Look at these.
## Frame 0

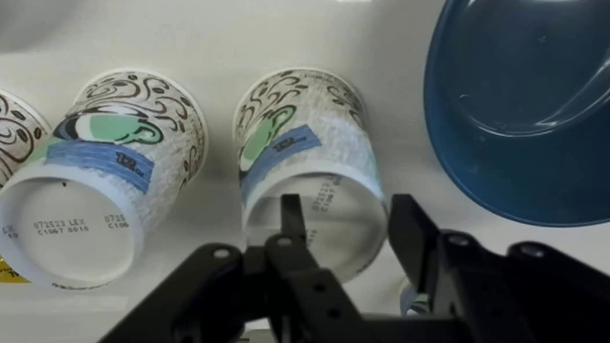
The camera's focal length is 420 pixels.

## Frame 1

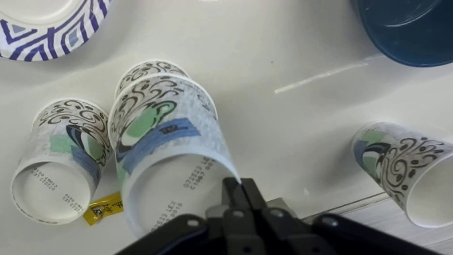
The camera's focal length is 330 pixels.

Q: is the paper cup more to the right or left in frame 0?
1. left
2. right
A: 1. left
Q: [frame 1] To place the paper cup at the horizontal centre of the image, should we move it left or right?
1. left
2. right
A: 2. right
